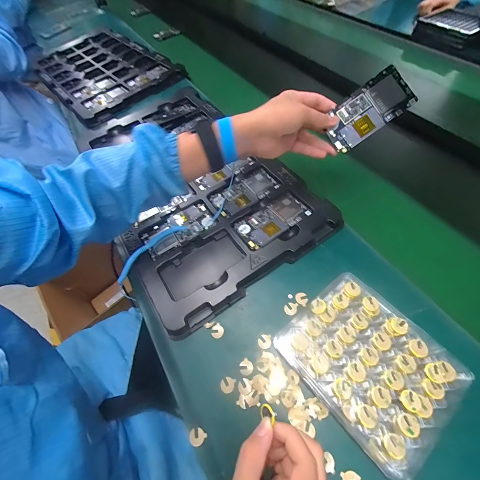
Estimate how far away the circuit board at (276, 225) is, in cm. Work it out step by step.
Edges: (242, 239), (300, 201)
Physical span: about 12.0 cm
Span in the image = sqrt((300 - 242)^2 + (239 - 201)^2) = 69 px
Focal length: about 250 px
Distance from the camera = focal length * physical span / span in the image = 250 * 12.0 / 69 = 43.5 cm
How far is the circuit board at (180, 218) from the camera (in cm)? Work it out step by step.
Edges: (145, 243), (208, 209)
Physical span: about 12.9 cm
Span in the image = sqrt((208 - 145)^2 + (243 - 209)^2) = 72 px
Distance from the camera = focal length * physical span / span in the image = 250 * 12.9 / 72 = 44.8 cm
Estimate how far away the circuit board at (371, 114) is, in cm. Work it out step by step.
Edges: (329, 139), (406, 82)
Physical span: about 14.5 cm
Span in the image = sqrt((406 - 329)^2 + (139 - 82)^2) = 96 px
Distance from the camera = focal length * physical span / span in the image = 250 * 14.5 / 96 = 37.8 cm
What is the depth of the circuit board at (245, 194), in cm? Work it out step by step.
Edges: (215, 209), (269, 173)
Physical span: about 12.3 cm
Span in the image = sqrt((269 - 215)^2 + (209 - 173)^2) = 65 px
Distance from the camera = focal length * physical span / span in the image = 250 * 12.3 / 65 = 47.3 cm
